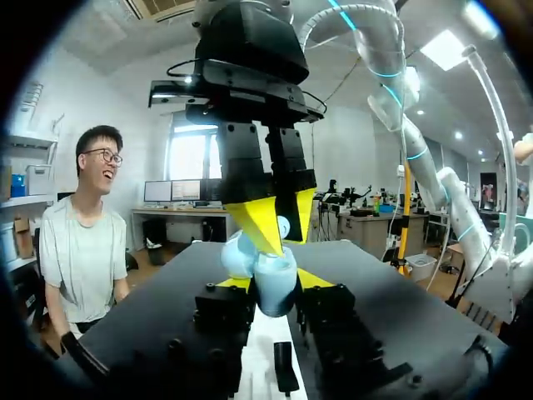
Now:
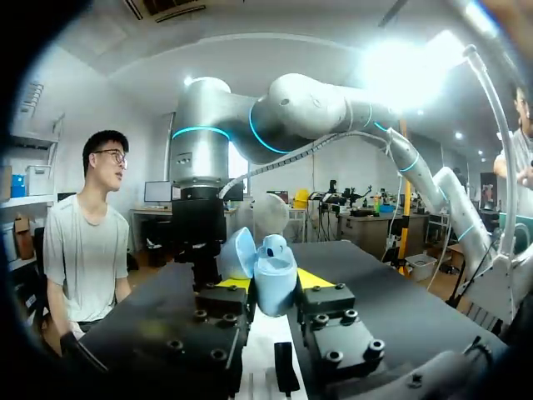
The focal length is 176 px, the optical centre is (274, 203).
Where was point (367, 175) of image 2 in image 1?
[367, 175]
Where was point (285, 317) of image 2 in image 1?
[285, 317]
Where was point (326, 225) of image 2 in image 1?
[326, 225]
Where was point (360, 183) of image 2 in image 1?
[360, 183]
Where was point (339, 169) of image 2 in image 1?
[339, 169]
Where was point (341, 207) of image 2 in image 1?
[340, 206]
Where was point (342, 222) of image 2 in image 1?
[342, 221]
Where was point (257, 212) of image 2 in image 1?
hidden
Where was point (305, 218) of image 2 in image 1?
hidden
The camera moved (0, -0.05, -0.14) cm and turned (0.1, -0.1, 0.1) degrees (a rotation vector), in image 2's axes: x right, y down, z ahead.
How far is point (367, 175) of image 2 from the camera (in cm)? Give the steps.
Same point in image 1: (367, 175)
Lens distortion: too large to triangulate
Estimated depth ≈ 279.4 cm
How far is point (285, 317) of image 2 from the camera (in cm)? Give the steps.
Same point in image 1: (285, 317)
Lens distortion: too large to triangulate
Estimated depth ≈ 25.4 cm
